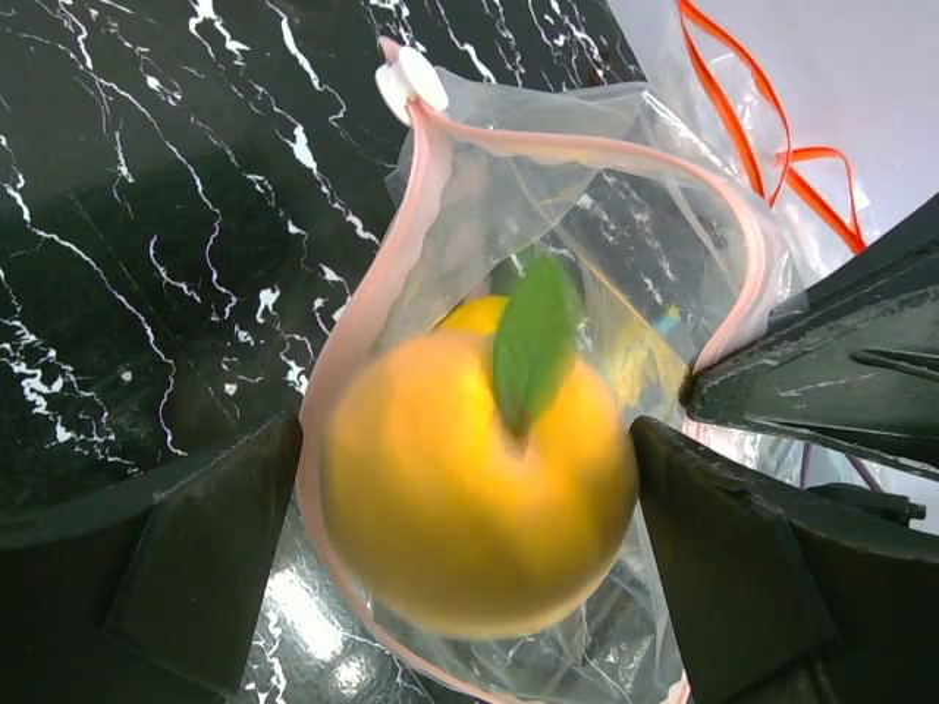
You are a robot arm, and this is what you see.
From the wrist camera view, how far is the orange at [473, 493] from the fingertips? roughly 3.2 cm
